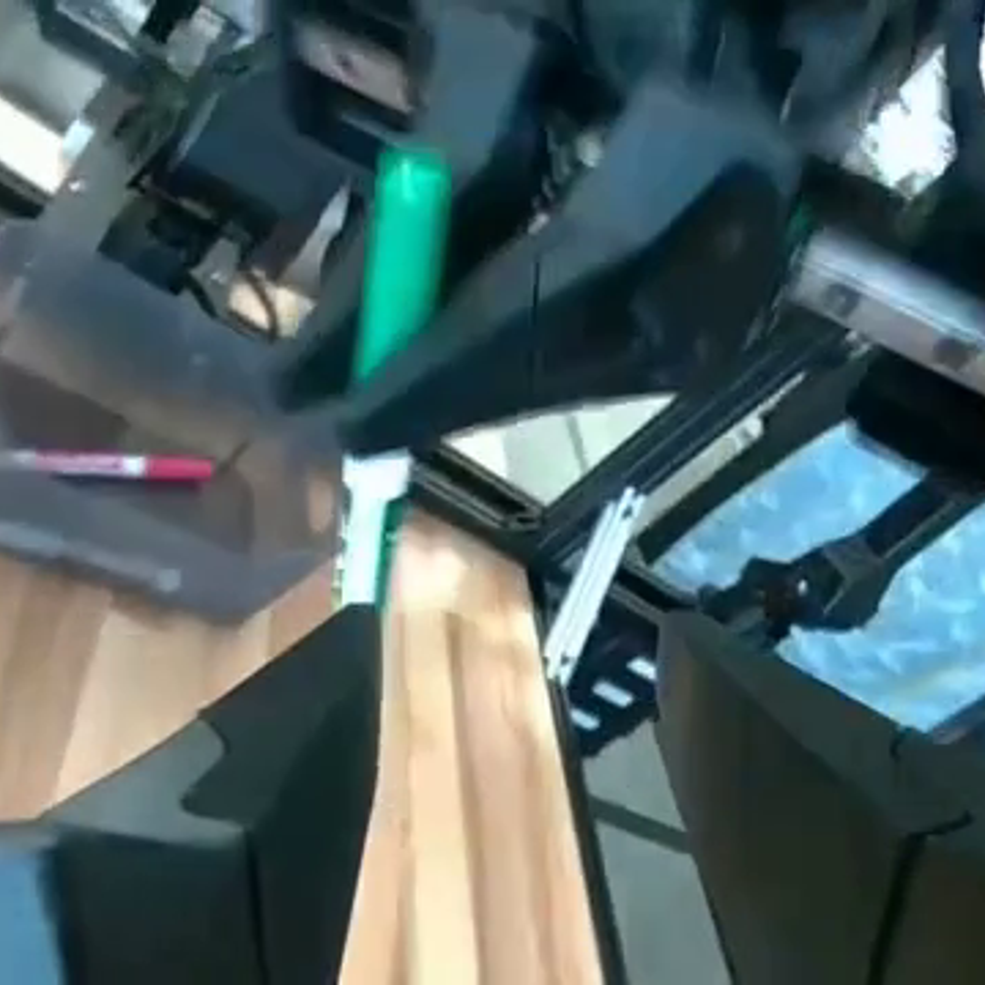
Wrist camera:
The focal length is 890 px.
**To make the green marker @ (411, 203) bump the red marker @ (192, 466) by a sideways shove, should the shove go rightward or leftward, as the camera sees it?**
Leftward

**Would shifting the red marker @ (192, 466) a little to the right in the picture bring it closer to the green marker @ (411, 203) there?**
Yes

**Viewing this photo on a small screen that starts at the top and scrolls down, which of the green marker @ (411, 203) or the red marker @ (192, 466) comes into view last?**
The red marker

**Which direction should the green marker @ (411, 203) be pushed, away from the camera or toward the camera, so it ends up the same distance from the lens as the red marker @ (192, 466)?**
Away from the camera

